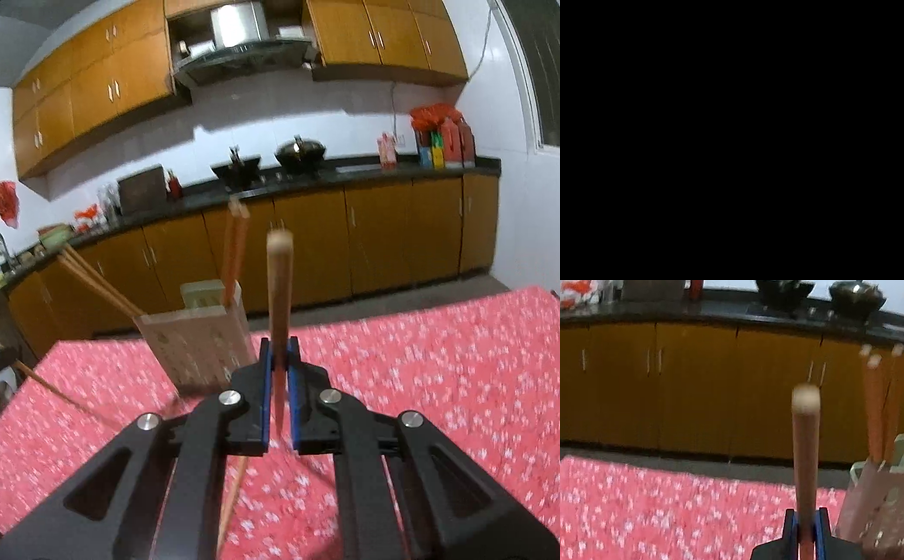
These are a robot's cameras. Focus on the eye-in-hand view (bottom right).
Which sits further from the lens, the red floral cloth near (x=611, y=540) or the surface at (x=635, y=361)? surface at (x=635, y=361)
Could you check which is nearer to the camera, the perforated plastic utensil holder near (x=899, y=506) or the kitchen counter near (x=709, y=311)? perforated plastic utensil holder
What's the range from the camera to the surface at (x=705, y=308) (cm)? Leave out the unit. 145.7
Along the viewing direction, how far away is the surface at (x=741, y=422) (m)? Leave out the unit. 1.504
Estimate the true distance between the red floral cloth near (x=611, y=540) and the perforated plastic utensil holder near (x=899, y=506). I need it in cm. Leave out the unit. 33.7
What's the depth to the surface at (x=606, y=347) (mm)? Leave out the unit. 1393
